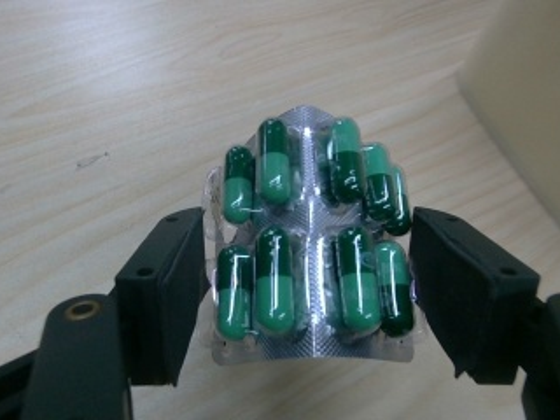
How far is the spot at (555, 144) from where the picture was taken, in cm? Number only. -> 15.4
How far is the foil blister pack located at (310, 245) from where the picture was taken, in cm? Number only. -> 8.5
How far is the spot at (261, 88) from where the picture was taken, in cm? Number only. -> 18.4
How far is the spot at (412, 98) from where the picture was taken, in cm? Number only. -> 19.1
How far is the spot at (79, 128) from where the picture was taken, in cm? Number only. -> 16.5
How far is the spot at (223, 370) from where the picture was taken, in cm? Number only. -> 12.7
